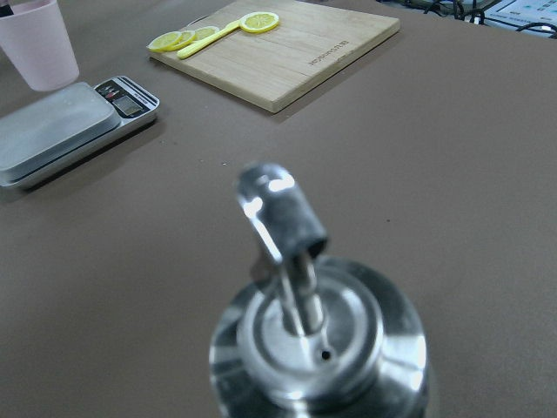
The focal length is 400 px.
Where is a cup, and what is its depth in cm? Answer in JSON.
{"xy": [36, 43], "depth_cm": 40.4}
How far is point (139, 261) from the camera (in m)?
0.351
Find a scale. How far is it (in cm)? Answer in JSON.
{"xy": [47, 135], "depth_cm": 46.6}
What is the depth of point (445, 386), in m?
0.235
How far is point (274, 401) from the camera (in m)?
0.089
